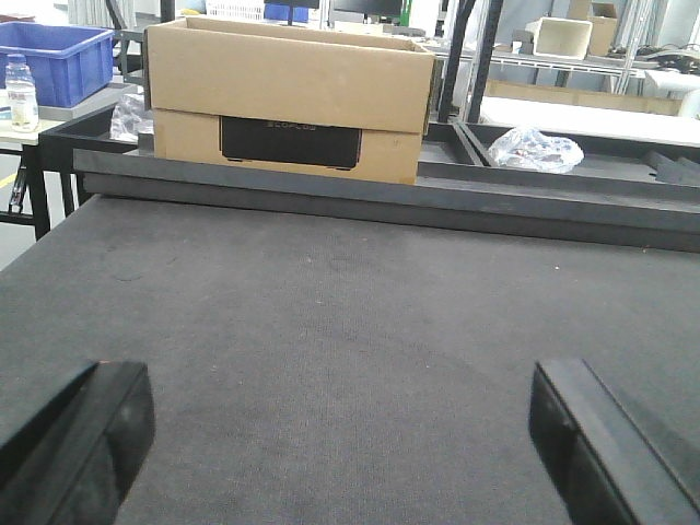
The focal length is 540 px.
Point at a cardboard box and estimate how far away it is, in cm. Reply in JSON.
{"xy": [252, 95], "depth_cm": 85.9}
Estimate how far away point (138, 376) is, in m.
0.099
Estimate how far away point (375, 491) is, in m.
0.444
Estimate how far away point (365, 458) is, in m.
0.473
